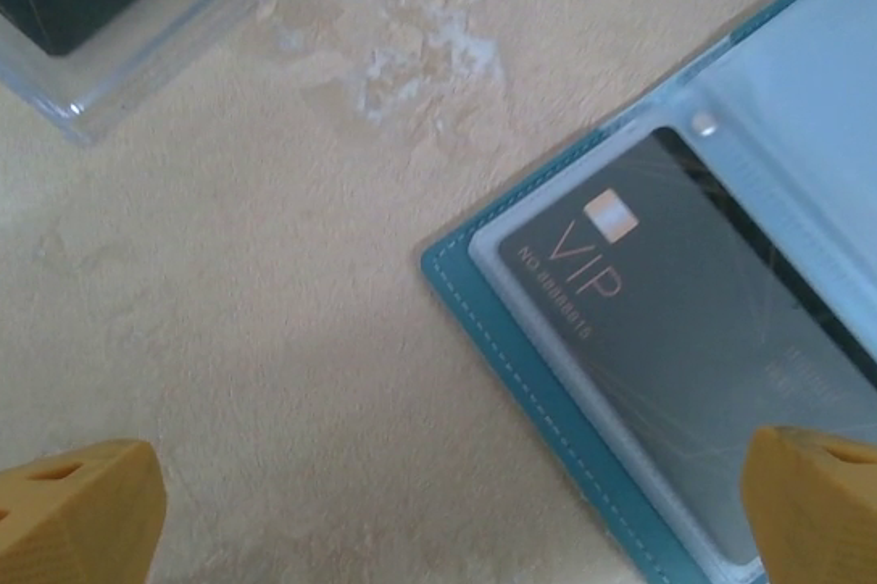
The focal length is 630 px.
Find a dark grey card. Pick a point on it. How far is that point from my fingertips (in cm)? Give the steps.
Where the fingertips would meet: pixel (445, 460), depth ≈ 9.4 cm
Dark grey card: pixel (706, 341), depth ≈ 14.3 cm
Forward = object depth - fingertip depth = 14.3 - 9.4 = 4.9 cm
Right of the fingertips ≈ 6.0 cm
Down from the fingertips ≈ -0.9 cm
Straight-line distance = √(forward² + right² + down²) = √(4.9² + 6.0² + (-0.9)²) = 7.8 cm
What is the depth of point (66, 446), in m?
0.154
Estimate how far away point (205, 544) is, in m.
0.147
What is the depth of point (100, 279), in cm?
16.3
